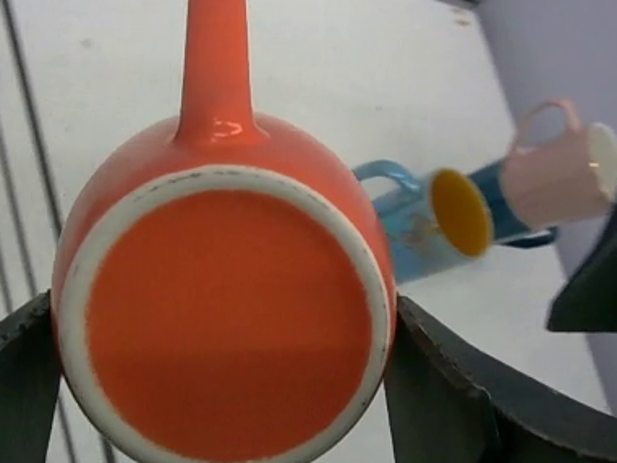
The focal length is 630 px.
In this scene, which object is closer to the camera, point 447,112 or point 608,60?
point 447,112

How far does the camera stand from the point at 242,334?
0.355 ft

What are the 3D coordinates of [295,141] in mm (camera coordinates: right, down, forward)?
(-3, -17, 119)

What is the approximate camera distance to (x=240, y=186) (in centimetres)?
10.3

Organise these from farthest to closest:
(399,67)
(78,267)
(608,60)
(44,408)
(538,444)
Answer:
1. (608,60)
2. (399,67)
3. (44,408)
4. (78,267)
5. (538,444)

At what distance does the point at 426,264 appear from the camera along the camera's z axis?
0.55 meters

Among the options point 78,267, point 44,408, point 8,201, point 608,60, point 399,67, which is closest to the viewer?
point 78,267

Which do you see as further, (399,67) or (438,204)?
(399,67)

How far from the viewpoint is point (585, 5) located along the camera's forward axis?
904 millimetres

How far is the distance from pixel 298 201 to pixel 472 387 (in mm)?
39

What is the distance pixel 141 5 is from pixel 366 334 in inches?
20.35

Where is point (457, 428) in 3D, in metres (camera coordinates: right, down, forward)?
(0.021, 0.028, 0.091)

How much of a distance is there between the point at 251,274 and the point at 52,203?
14.60 inches

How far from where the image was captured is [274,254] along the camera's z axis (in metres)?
0.11

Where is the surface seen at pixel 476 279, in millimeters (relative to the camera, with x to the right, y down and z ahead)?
(191, 55, 739)

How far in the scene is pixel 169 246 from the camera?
0.10 metres

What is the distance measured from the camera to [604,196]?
576 mm

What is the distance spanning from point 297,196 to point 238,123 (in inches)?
0.71

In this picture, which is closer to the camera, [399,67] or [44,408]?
[44,408]

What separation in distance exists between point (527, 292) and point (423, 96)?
0.895 feet

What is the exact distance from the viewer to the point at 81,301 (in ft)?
0.34

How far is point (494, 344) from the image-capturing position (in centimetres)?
72.3

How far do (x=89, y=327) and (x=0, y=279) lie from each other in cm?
34.0
